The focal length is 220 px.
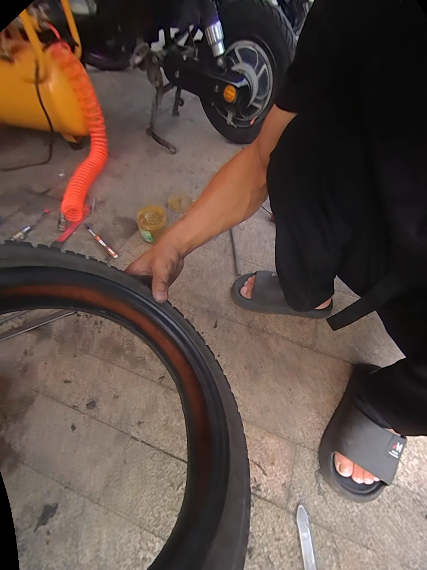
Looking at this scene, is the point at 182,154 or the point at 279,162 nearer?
the point at 279,162

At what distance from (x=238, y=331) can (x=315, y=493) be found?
1.088ft

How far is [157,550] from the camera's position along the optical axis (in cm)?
32.0

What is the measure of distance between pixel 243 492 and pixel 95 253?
651mm

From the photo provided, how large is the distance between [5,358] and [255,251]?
0.659 metres

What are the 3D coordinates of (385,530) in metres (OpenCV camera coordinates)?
(0.291, 0.414, 0.325)

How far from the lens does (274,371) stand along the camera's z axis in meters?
0.476

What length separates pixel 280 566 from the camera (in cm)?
30.7

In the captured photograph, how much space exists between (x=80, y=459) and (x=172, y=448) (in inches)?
6.34

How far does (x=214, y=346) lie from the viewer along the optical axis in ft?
1.668

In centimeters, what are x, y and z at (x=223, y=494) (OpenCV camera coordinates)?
(1.0, 19.0, 18.5)

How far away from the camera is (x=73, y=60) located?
0.738 metres

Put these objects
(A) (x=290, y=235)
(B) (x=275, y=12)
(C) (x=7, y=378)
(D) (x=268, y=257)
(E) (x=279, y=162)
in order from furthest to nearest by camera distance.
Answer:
(B) (x=275, y=12)
(D) (x=268, y=257)
(C) (x=7, y=378)
(A) (x=290, y=235)
(E) (x=279, y=162)

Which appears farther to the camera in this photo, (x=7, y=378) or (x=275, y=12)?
(x=275, y=12)

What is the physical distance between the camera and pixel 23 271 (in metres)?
0.208

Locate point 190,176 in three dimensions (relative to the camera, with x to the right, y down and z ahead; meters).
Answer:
(-0.083, -0.420, 0.900)

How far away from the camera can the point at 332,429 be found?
0.400 m

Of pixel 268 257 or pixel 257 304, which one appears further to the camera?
pixel 268 257

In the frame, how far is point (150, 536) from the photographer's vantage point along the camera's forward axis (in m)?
0.328

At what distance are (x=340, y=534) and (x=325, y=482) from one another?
6.7cm

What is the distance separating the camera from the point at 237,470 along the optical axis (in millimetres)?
211

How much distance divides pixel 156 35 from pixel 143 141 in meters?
0.418

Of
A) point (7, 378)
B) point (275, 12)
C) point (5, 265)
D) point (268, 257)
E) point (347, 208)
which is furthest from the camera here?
point (275, 12)
